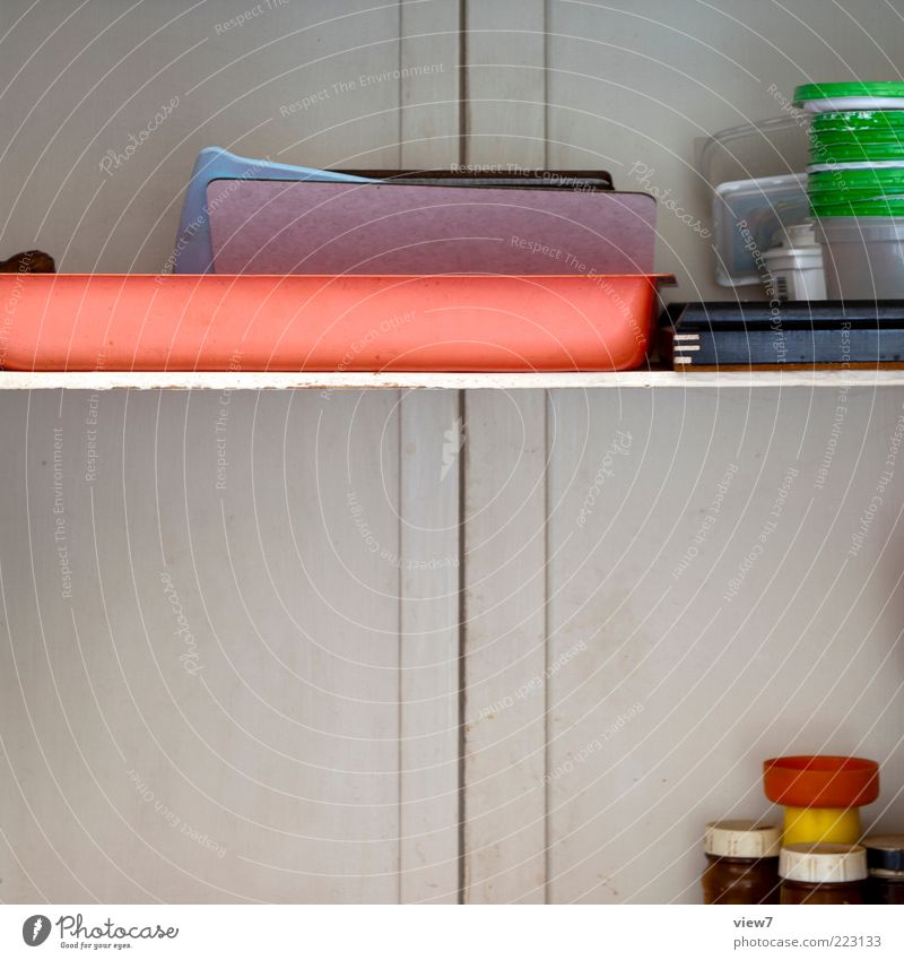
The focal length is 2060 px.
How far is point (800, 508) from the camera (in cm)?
143.5
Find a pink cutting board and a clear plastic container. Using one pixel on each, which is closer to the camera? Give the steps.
Pink cutting board: at (424, 227), depth ≈ 124.4 cm
Clear plastic container: at (754, 223), depth ≈ 141.2 cm
Compare the depths: 124.4 < 141.2
Closer: pink cutting board
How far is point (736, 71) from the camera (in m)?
1.442
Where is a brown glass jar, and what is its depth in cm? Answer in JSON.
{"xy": [823, 873], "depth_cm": 130.0}
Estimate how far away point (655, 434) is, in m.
1.441
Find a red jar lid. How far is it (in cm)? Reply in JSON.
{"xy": [822, 780], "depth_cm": 134.1}
